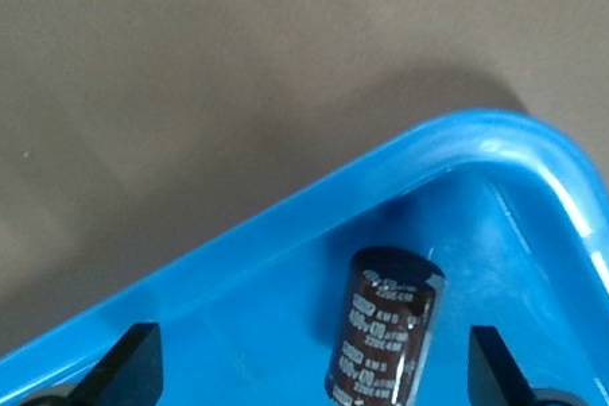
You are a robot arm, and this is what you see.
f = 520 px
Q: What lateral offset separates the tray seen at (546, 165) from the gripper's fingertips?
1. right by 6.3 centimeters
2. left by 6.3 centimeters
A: 1. right by 6.3 centimeters
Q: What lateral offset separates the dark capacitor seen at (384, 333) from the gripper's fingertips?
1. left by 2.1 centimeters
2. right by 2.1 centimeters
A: 2. right by 2.1 centimeters
